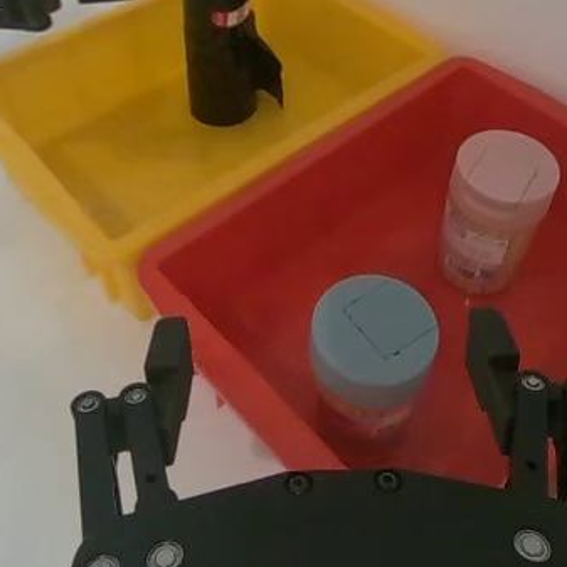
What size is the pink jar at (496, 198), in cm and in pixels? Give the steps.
Actual span ≈ 8.8 cm
Opposite edges: (463, 288), (521, 133)
Span in the image = √((521 − 463)² + (288 − 133)²) = 165 px
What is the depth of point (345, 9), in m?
0.440
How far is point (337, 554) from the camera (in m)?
0.099
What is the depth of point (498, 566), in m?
0.096
